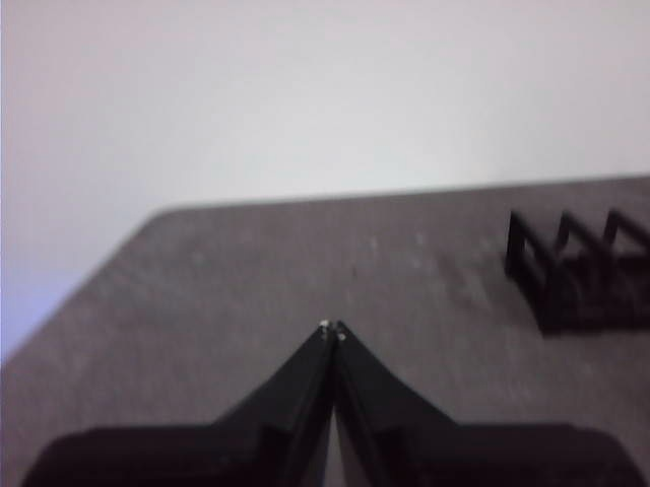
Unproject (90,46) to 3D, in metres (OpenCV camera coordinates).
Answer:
(-0.375, -0.308, 0.720)

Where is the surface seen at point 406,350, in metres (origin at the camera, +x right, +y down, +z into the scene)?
(0.069, 0.100, 0.431)

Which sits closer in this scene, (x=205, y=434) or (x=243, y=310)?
(x=205, y=434)

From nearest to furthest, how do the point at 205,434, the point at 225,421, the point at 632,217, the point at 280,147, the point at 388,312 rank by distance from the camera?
the point at 205,434 → the point at 225,421 → the point at 388,312 → the point at 632,217 → the point at 280,147

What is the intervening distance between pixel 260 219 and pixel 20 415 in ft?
1.406

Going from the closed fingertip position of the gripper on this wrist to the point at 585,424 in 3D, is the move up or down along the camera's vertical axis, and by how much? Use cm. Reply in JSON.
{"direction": "down", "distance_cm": 10.6}

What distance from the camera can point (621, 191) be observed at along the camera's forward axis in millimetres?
735

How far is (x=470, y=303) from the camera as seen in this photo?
1.611 ft

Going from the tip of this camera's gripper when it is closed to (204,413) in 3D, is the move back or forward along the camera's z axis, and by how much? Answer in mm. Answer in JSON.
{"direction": "forward", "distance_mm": 250}

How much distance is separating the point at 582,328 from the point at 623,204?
360 millimetres

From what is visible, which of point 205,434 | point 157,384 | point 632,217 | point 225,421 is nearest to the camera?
point 205,434

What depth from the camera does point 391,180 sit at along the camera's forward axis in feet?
2.654

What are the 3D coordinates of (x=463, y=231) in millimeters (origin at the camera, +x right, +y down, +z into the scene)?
(184, -17, 649)

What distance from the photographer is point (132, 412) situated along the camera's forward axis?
39.1 cm

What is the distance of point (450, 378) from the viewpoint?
0.395 meters

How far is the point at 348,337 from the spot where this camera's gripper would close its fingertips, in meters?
0.017

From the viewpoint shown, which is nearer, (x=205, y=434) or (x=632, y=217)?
(x=205, y=434)

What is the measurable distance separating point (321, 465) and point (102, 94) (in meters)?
0.797

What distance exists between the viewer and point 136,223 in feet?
2.748

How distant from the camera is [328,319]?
1.603 feet

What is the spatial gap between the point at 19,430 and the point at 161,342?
13.8cm

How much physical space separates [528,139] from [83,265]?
821 mm

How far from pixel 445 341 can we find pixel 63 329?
16.27 inches

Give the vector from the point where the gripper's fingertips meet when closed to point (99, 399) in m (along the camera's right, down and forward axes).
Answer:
(-0.206, 0.110, 0.276)

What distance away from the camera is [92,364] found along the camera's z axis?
1.489 ft

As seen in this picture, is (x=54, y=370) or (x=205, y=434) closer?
(x=205, y=434)

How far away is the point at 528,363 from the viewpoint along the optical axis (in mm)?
403
